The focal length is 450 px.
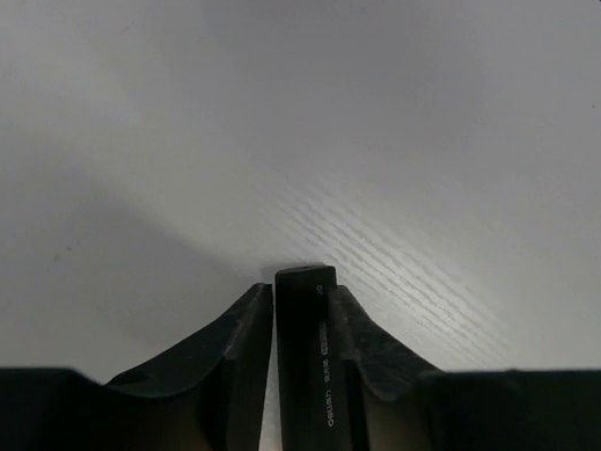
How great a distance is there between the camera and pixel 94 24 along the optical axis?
14.6 centimetres

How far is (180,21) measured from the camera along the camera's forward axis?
0.15 meters

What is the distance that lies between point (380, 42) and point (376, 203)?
5.8 cm

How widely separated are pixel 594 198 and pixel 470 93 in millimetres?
70

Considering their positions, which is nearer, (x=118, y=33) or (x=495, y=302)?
(x=118, y=33)

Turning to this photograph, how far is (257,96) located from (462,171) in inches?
3.19

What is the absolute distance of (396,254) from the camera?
0.546 feet

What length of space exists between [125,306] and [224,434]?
8.3 cm

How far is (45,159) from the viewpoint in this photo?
14.4 cm

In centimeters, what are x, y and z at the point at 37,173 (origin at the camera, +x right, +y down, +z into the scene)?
(-8.2, -1.6, 14.3)

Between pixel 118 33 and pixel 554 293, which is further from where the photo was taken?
pixel 554 293

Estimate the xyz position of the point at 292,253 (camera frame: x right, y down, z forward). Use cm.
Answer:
(-0.3, 1.0, 15.9)

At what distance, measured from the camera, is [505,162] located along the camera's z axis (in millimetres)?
175

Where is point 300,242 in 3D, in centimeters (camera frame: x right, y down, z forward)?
(0.0, 0.6, 15.9)

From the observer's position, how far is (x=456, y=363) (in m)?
0.17

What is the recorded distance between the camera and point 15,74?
0.466ft

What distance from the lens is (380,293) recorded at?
0.17 m

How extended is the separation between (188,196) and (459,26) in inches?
4.65

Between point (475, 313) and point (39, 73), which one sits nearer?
point (39, 73)

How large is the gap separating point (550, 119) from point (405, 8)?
0.07 metres

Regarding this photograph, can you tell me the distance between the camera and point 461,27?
0.17 m
